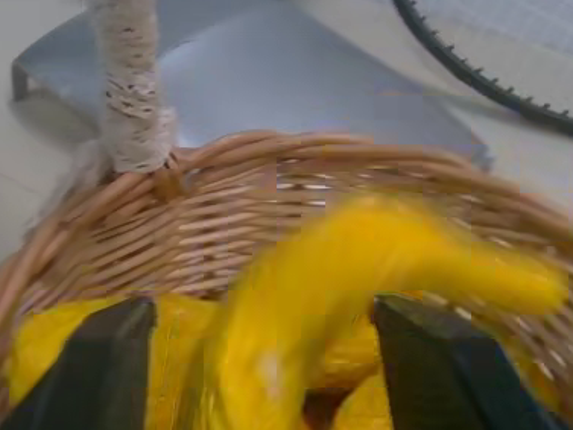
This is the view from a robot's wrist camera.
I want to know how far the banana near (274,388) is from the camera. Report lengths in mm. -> 99 mm
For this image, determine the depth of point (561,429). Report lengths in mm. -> 68 mm
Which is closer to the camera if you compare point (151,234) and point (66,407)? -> Point (66,407)
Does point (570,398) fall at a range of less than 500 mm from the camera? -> Yes
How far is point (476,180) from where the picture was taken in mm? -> 227 mm
